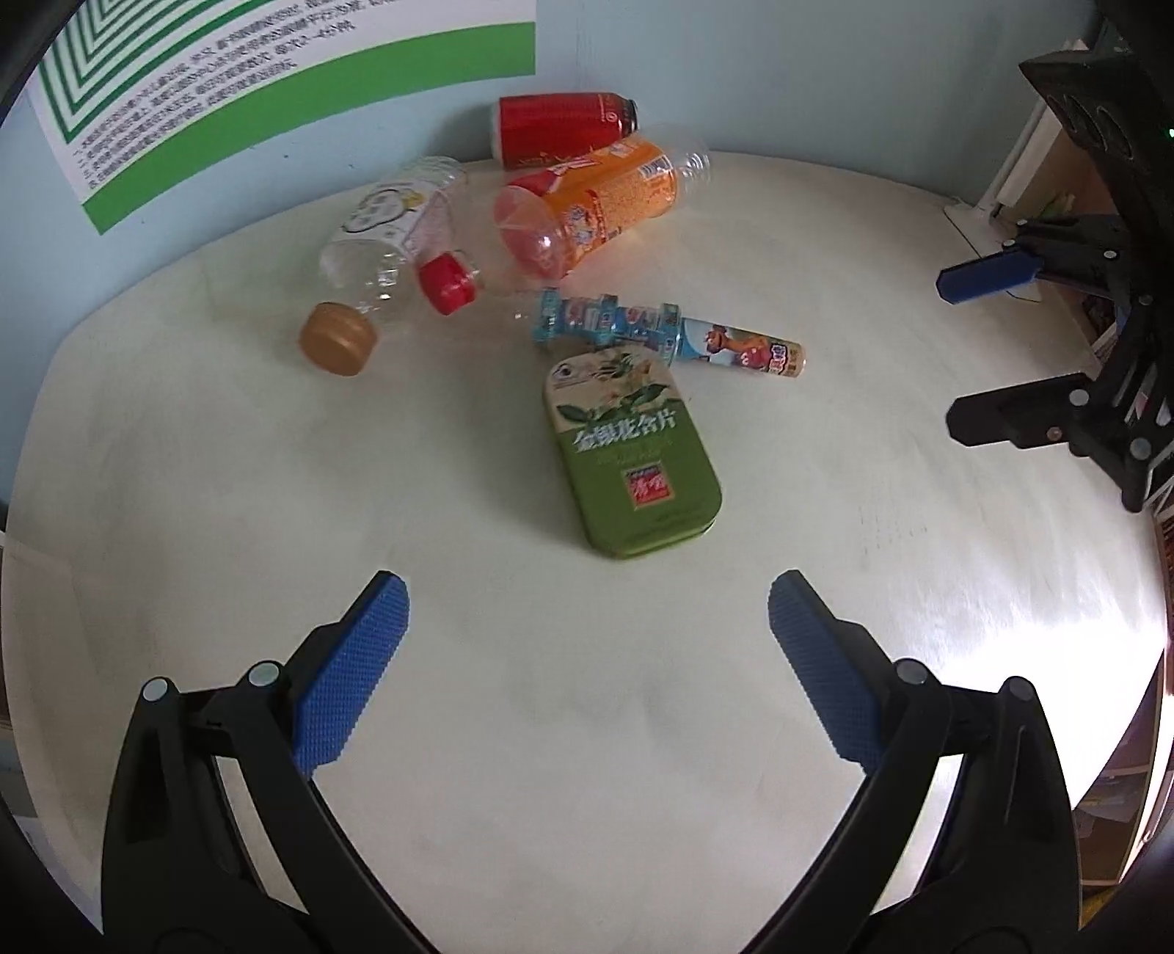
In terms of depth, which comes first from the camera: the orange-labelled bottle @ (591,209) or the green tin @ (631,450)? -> The green tin, it seems.
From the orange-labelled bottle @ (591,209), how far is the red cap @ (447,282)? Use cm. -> About 9.3 cm, straight-line.
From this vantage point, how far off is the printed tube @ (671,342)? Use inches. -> That's 8.8 in.
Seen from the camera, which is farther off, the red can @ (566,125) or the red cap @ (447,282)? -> The red can is further.
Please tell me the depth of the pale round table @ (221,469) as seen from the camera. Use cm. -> It's about 19.9 cm away.
